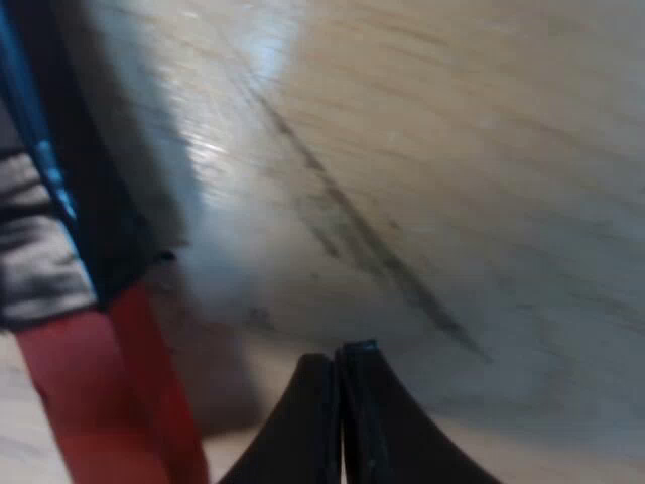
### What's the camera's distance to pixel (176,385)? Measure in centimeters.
12.2 centimeters

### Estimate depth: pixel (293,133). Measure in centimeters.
11.3 centimeters

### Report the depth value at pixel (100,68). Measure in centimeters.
11.2 centimeters

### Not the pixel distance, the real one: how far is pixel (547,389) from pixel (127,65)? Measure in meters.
0.103 meters

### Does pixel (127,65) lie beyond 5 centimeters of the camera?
yes

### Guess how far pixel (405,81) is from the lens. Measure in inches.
4.3 inches

